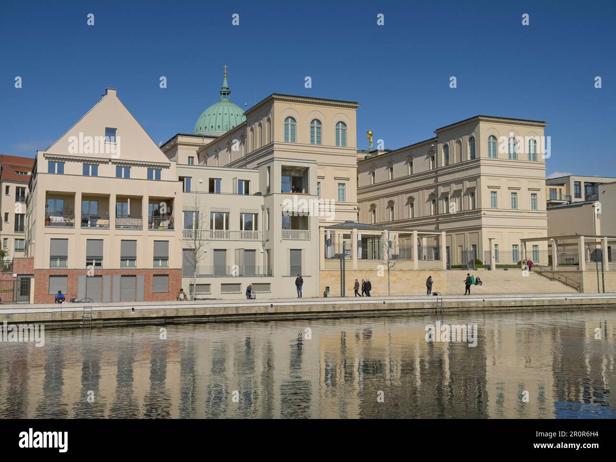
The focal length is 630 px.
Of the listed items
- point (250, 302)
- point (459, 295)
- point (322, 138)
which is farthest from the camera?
point (322, 138)

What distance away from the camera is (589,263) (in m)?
62.3

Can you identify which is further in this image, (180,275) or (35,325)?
(180,275)

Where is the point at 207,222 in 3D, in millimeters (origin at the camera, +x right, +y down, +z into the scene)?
(-8657, -767, 53666)

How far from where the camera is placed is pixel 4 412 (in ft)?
46.9

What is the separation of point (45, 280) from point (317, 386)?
33.7 meters

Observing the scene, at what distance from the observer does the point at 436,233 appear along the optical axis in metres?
63.2

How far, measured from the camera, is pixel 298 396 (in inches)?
637

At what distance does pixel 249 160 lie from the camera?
74.4 meters

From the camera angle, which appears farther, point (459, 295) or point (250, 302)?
point (459, 295)

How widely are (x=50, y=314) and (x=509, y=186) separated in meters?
54.6

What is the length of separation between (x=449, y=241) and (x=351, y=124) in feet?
60.3

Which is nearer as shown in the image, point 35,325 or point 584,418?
point 584,418

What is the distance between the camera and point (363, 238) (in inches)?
2529

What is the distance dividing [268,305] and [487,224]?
38.6 metres

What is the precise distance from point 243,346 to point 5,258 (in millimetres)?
60001

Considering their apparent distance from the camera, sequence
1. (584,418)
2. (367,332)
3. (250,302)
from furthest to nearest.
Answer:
(250,302), (367,332), (584,418)

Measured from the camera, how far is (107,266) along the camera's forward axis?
47268mm

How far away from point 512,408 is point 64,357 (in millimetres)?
16102

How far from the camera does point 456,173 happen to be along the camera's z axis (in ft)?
246

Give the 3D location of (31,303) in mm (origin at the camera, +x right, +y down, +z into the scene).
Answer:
(-19525, 5103, 44241)
